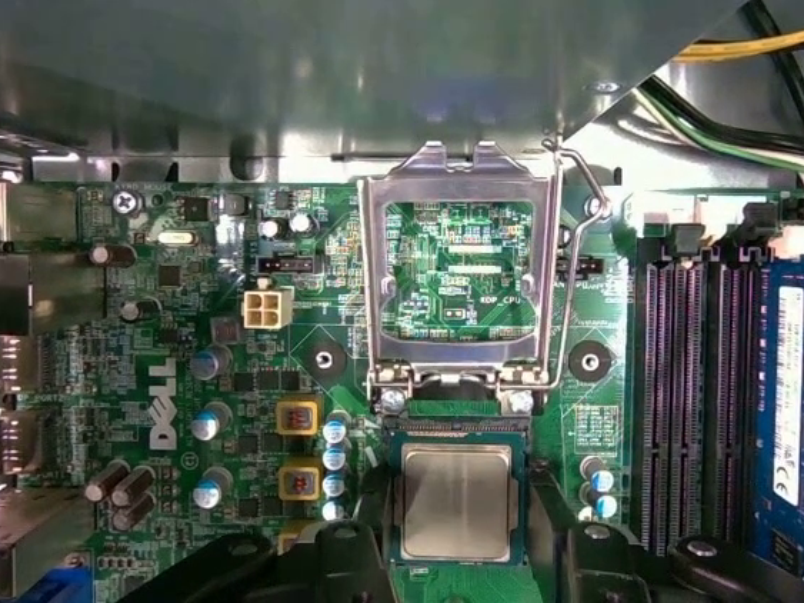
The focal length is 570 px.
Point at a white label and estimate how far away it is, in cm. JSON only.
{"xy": [790, 349], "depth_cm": 13.9}
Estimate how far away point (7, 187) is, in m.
0.132
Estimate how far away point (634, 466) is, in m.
0.160
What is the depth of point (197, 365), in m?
0.152
